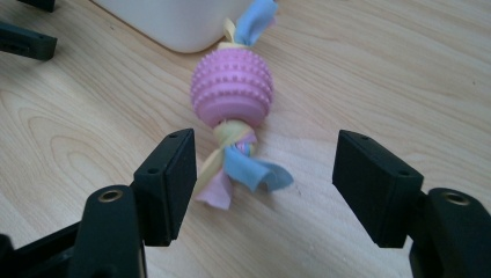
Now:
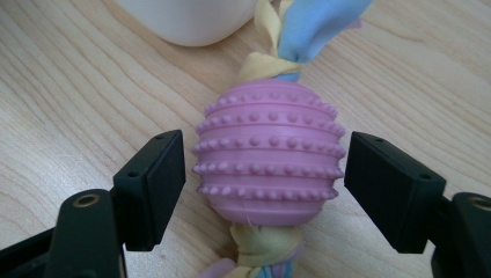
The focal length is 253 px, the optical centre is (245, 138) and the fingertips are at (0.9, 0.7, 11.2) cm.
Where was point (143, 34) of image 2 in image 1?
[159, 51]
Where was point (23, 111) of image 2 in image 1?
[89, 97]
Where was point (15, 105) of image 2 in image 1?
[84, 94]
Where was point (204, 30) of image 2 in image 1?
[194, 37]
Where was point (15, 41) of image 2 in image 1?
[84, 61]
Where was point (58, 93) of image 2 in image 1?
[111, 86]
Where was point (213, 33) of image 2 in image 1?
[201, 40]
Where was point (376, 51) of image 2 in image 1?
[307, 47]
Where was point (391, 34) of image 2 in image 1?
[317, 37]
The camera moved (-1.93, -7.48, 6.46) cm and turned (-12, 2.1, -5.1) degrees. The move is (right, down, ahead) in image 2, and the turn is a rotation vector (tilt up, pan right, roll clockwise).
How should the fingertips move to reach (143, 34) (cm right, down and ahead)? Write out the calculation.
Match in image 1: (159, 51)
Lens distortion: small
Corrected for the turn = (159, 51) rotated by (12, -2.1, 5.1) degrees = (150, -25)
Disparity in y = -25 - 34 = -59 px
Pixels from centre = -25 - 138 = -163 px
Depth = (focal length * move down - pixels from centre * move ahead) / disparity = (253 * (-7.48) - (-163) * 6.46) / (-59) = (-1892.44 - (-1052.98)) / (-59) = -839.46 / (-59) = 14.2 cm
Right of the camera = (x - centre x) * depth / focal length = (143 - 245) * 14.2 / 253 = -5.7 cm
Down from the camera = (y - centre y) * depth / focal length = (34 - 138) * 14.2 / 253 = -5.8 cm
From the fingertips = (right, down, depth) - fingertips = (-5.7, -5.8, 14.2) - (0.9, 0.7, 11.2) = (-6.6, -6.5, 3.0) cm
Between the fingers? no
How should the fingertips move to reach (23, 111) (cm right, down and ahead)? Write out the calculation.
Match in image 1: (89, 97)
Lens distortion: small
Corrected for the turn = (89, 97) rotated by (12, -2.1, 5.1) degrees = (72, 22)
Disparity in y = 22 - 111 = -89 px
Pixels from centre = 22 - 138 = -116 px
Depth = (focal length * move down - pixels from centre * move ahead) / disparity = (253 * (-7.48) - (-116) * 6.46) / (-89) = (-1892.44 - (-749.36)) / (-89) = -1143.08 / (-89) = 12.8 cm
Right of the camera = (x - centre x) * depth / focal length = (23 - 245) * 12.8 / 253 = -11.2 cm
Down from the camera = (y - centre y) * depth / focal length = (111 - 138) * 12.8 / 253 = -1.4 cm
From the fingertips = (right, down, depth) - fingertips = (-11.2, -1.4, 12.8) - (0.9, 0.7, 11.2) = (-12.1, -2.1, 1.6) cm
Between the fingers? no
